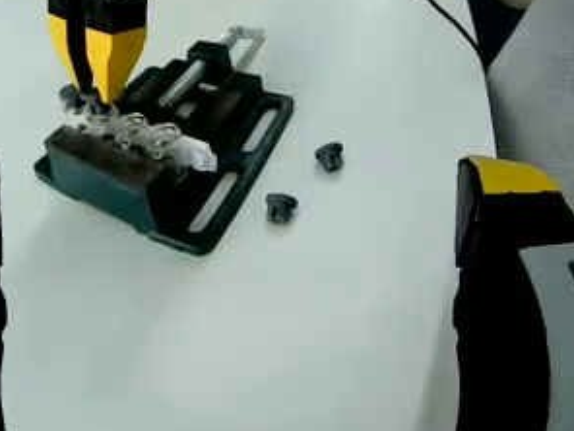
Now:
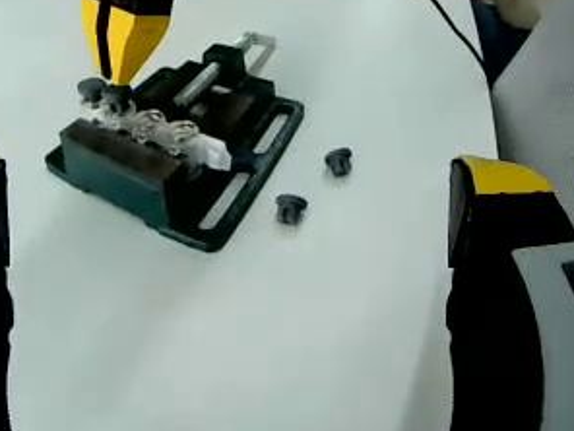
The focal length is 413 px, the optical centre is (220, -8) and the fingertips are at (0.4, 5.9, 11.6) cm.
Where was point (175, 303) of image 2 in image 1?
[168, 306]
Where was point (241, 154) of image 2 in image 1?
[229, 153]
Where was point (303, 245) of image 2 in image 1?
[296, 244]
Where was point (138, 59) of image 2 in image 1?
[123, 67]
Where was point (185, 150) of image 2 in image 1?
[169, 153]
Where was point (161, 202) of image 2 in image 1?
[146, 208]
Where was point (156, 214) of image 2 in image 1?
[142, 219]
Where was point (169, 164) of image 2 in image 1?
[152, 168]
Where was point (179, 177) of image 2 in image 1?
[163, 181]
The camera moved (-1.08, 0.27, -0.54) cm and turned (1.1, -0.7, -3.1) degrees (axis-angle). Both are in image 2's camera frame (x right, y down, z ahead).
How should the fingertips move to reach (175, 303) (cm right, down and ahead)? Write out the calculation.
In image 1: (168, 306)
Lens distortion: too large to triangulate
Depth: about 16.0 cm
Right of the camera: about -2.2 cm
Down from the camera: about 15.3 cm
From the fingertips = (right, down, depth) - fingertips = (-2.2, 15.3, 16.0) - (0.4, 5.9, 11.6) = (-2.6, 9.4, 4.4) cm
Would closing now pinch that exact spot? no
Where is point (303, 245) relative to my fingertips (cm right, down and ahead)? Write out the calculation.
In image 1: (296, 244)
Lens distortion: too large to triangulate
Depth: about 19.5 cm
Right of the camera: about 4.6 cm
Down from the camera: about 14.0 cm
From the fingertips = (right, down, depth) - fingertips = (4.6, 14.0, 19.5) - (0.4, 5.9, 11.6) = (4.2, 8.1, 7.9) cm
Would closing now pinch that exact spot? no
